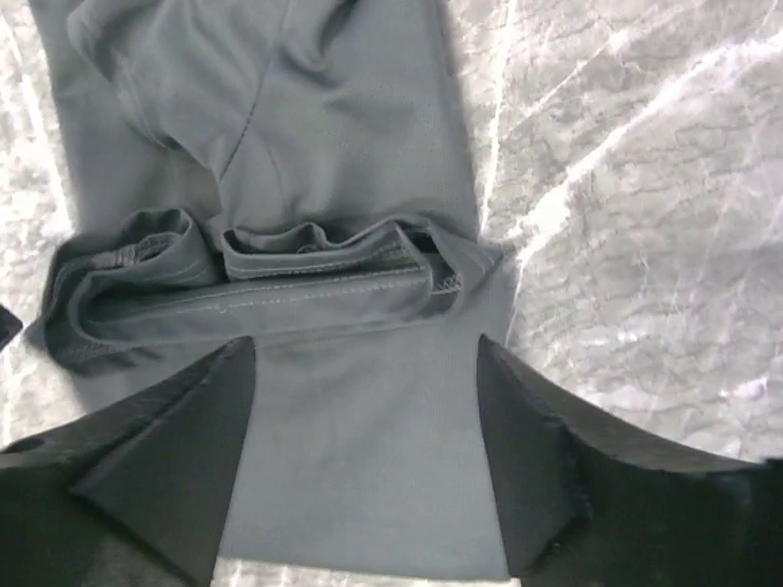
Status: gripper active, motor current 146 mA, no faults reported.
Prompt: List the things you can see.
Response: A dark grey garment, two gripper fingers, a marbled surface, and part of a dark object at the left edge.

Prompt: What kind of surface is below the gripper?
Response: A grey, marble-look surface with white veins.

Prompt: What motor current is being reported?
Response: The reported motor current is 146 mA.

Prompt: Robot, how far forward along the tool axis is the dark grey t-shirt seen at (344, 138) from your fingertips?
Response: 11.6 cm forward.

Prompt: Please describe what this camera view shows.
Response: A dark grey garment lies partly bunched up, with stitched hems and folds across its middle, on a grey marbled surface with white veins. Two dark gripper fingers reach in from the lower left and lower right. A small part of another dark object shows at the left edge.

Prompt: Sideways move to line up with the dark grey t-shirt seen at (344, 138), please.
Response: Roughly 1.2 cm to the left for the dark grey t-shirt seen at (344, 138).

